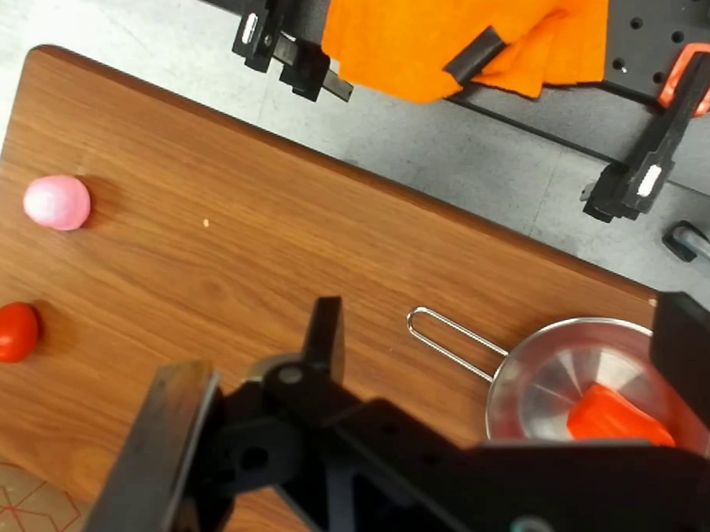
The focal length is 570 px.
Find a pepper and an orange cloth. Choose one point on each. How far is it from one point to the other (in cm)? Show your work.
Pepper: at (612, 418), depth ≈ 35.5 cm
Orange cloth: at (437, 36), depth ≈ 35.4 cm
Offset in the image plane ≈ 26.2 cm
Depth offset = 35.5 - 35.4 = 0.1 cm
Straight-line distance = √(offset in the image plane² + depth offset²) = √(26.2² + 0.1²) = 26.2 cm
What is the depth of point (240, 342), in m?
0.436
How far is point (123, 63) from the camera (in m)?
1.297
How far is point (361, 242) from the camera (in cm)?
40.3
